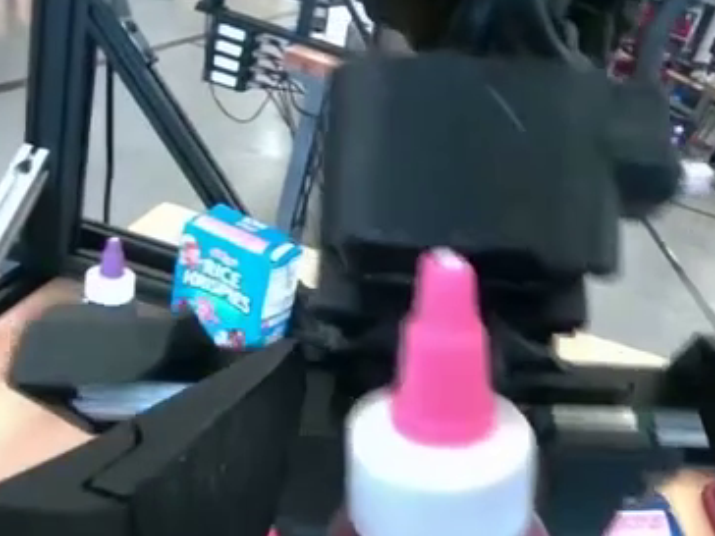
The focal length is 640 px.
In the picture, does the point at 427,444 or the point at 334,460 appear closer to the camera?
the point at 427,444

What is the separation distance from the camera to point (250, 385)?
0.088 meters

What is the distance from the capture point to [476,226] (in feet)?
0.310

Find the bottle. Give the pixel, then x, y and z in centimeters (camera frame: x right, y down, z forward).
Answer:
[440,472], at (1.2, 2.8, 8.6)

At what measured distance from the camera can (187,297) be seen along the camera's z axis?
0.473 m

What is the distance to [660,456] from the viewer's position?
0.122 m

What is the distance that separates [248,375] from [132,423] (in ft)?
0.057

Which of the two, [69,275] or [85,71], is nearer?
[85,71]

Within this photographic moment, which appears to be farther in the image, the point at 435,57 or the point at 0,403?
the point at 0,403

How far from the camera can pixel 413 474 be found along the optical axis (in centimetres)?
8.6

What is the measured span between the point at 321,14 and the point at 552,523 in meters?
2.034

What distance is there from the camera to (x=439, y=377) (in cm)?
8.8

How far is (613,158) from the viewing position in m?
0.094

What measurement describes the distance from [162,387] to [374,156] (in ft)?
0.244

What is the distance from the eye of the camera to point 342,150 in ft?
0.329

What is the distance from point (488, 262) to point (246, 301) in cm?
36.7

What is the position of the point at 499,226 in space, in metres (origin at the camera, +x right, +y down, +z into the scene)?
(0.022, -0.006, 0.094)

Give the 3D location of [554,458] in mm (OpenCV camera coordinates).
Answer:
(39, 38, 122)
